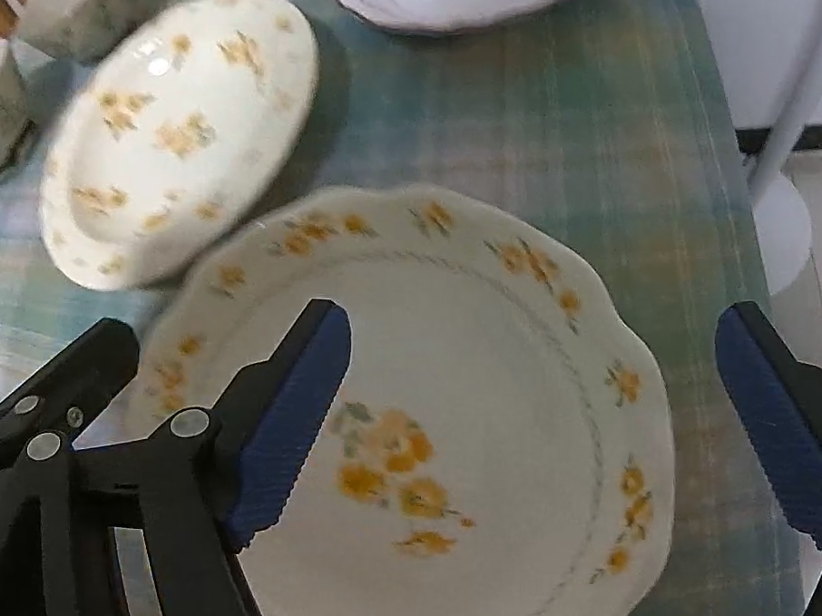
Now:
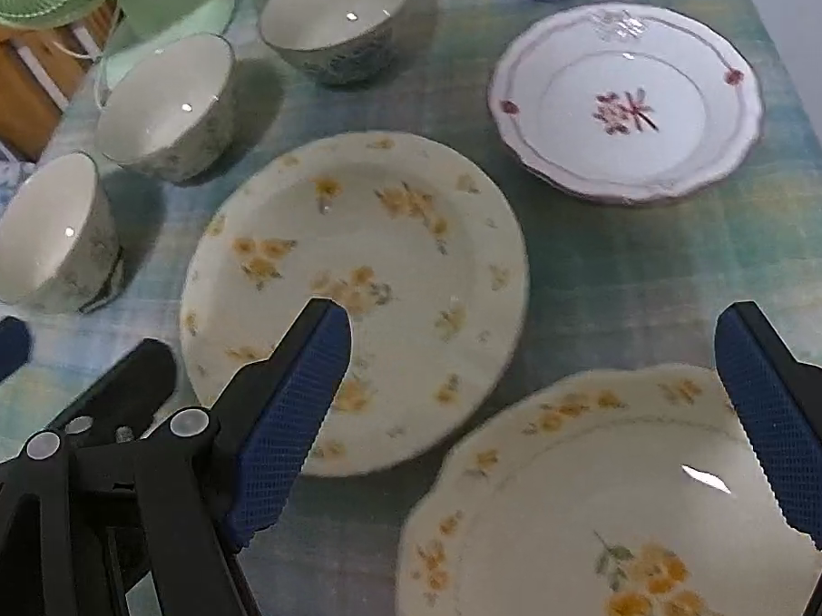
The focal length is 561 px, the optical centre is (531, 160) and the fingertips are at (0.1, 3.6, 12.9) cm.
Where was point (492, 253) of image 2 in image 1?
[286, 83]
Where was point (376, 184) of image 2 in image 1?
[219, 37]
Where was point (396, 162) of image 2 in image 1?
[236, 15]
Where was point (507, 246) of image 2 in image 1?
[299, 75]
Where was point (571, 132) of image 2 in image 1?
out of view
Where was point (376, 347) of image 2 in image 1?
[188, 183]
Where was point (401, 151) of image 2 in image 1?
[242, 5]
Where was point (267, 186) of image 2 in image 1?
[135, 48]
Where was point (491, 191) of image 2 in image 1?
[302, 30]
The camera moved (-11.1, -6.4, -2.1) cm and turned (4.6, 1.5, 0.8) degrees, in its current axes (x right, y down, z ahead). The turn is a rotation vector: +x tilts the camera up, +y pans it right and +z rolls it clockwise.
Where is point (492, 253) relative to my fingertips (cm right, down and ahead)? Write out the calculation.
Same point in image 1: (286, 83)
Lens distortion: too large to triangulate
Depth ≈ 28.1 cm
Right of the camera = (x - centre x) · depth / focal length = (492 - 531) · 28.1 / 561 = -2.0 cm
Down from the camera = (y - centre y) · depth / focal length = (253 - 160) · 28.1 / 561 = 4.7 cm
From the fingertips = (right, down, depth) - fingertips = (-2.0, 4.7, 28.1) - (0.1, 3.6, 12.9) = (-2.1, 1.1, 15.2) cm
Between the fingers? no
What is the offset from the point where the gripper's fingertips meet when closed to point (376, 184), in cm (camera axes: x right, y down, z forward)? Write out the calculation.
Same point in image 1: (219, 37)
Lens distortion: too large to triangulate
Depth ≈ 32.9 cm
Right of the camera ≈ -9.3 cm
Down from the camera ≈ 1.5 cm
From the fingertips = (right, down, depth) - fingertips = (-9.3, 1.5, 32.9) - (0.1, 3.6, 12.9) = (-9.4, -2.1, 20.0) cm
Between the fingers? no
